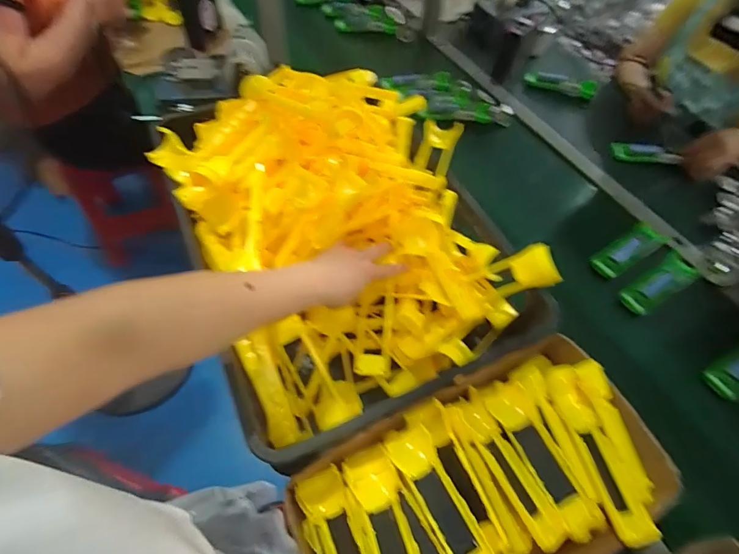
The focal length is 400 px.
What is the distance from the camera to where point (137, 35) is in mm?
1066

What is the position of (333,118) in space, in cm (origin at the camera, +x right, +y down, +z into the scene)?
(-4.7, -20.7, 52.6)

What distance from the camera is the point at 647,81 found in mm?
1039

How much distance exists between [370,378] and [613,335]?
470 mm

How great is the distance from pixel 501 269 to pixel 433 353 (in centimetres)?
14.8

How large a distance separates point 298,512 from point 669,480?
0.445 metres

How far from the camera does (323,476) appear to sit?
48.2 centimetres

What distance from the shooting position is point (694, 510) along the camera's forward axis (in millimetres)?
640

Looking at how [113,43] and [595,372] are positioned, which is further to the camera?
[113,43]

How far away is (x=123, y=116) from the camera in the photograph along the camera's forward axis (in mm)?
1205

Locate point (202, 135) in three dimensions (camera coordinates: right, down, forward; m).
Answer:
(-0.248, -0.210, 0.601)

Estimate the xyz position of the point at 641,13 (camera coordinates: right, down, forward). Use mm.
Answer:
(904, -876, 1343)

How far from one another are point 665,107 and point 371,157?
0.777 m

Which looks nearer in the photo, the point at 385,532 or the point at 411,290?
the point at 385,532

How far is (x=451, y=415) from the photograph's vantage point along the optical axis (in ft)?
1.599

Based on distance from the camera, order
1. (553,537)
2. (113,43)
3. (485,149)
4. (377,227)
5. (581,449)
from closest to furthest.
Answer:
(553,537), (581,449), (377,227), (485,149), (113,43)

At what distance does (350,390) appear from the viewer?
553mm

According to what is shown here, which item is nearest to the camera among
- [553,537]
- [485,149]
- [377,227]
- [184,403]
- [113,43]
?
[553,537]

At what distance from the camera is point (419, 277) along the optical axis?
56.6cm

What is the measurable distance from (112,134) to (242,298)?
3.960ft

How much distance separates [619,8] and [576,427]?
4.978 ft

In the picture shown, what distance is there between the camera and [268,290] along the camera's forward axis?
388 millimetres
